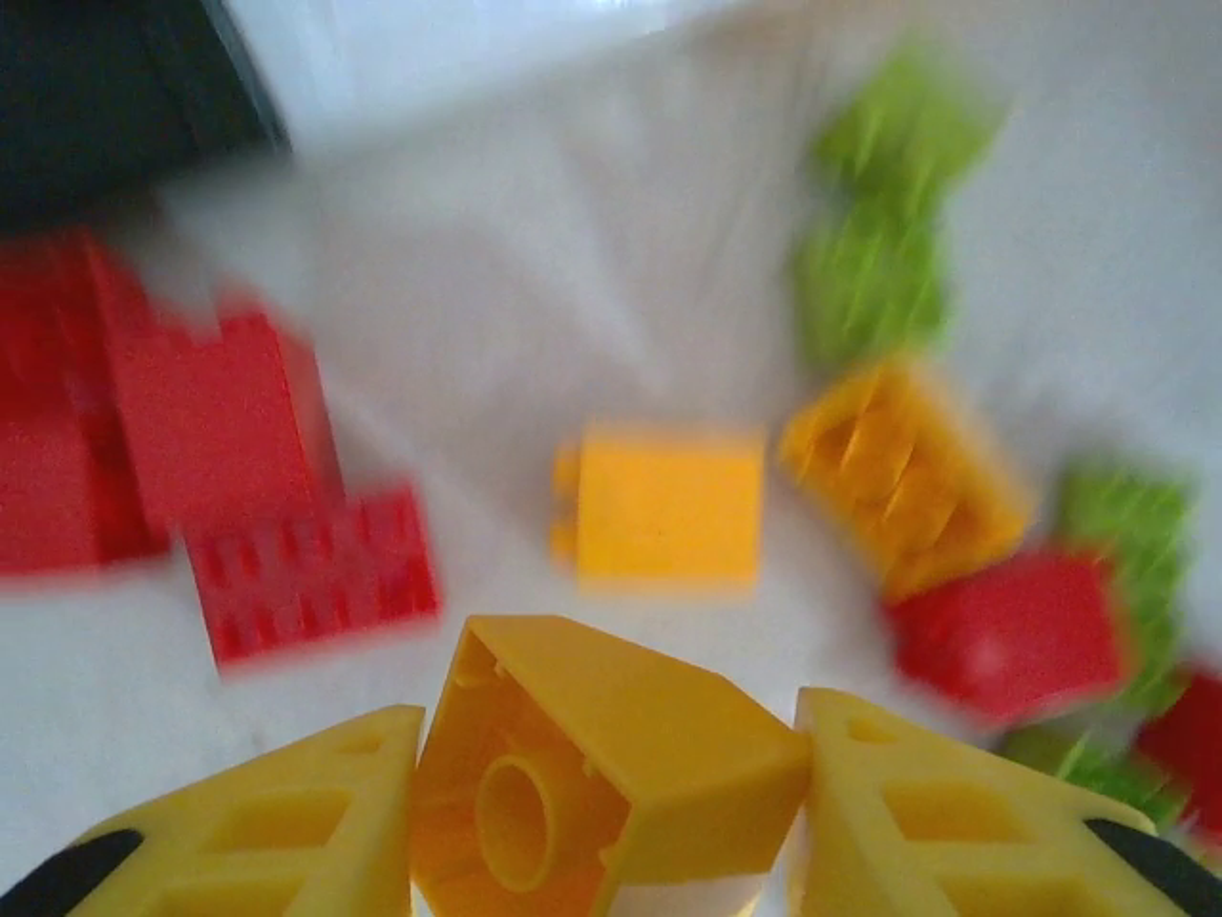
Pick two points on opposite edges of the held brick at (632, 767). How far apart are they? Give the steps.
Real size ≈ 3.8 cm
Opposite edges: (419, 767), (804, 767)
Apparent size = 804 − 419 = 385 px
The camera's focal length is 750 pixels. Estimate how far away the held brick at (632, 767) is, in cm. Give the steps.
Depth = focal length × real size / apparent size = 750 × 3.8 / 385 = 7.4 cm
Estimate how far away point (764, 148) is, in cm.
19.2
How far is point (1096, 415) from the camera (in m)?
0.201
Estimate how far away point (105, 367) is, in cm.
15.2
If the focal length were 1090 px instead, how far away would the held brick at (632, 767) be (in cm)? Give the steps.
Depth = focal length × real size / apparent size = 1090 × 3.8 / 385 = 10.8 cm
